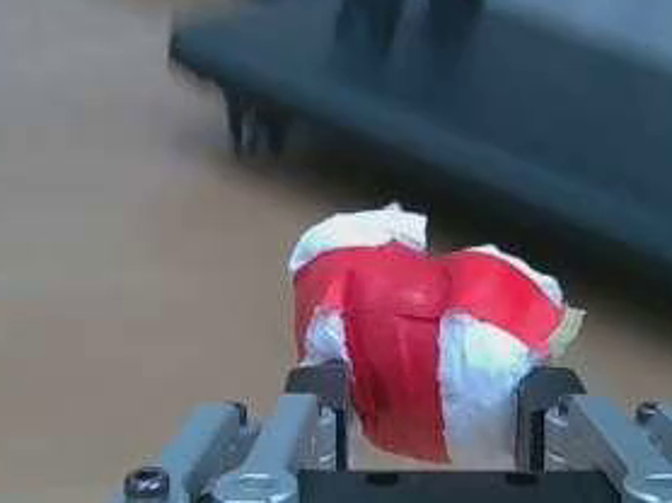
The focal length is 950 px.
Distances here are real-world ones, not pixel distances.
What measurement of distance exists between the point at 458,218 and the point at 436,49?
0.450ft

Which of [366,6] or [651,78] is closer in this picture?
[366,6]

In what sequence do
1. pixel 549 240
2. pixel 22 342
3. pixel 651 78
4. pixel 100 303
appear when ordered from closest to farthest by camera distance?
pixel 22 342, pixel 100 303, pixel 549 240, pixel 651 78

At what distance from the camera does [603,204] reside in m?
0.523

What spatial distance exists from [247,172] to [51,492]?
317 mm

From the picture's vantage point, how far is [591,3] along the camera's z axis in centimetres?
91.8

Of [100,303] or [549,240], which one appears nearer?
[100,303]

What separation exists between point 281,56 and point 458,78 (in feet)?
0.421

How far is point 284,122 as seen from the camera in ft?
2.142

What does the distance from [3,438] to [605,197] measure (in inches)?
13.07

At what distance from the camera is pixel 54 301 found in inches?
18.20

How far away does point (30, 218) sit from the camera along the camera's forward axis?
52.3cm

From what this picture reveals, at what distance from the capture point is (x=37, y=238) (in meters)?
0.507

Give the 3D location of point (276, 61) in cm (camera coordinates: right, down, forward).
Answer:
(-3.7, -11.9, 58.7)

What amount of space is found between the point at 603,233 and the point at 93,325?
275 mm

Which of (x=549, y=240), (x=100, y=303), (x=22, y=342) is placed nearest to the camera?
(x=22, y=342)

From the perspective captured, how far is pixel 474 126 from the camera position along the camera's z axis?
22.29 inches

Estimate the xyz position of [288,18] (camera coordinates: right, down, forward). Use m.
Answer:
(-0.034, -0.169, 0.674)

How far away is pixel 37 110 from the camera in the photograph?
646mm

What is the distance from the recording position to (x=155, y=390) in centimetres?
42.2

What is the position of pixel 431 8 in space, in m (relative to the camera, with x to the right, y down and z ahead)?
(0.083, -0.211, 0.806)

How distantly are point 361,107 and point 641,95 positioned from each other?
0.283m
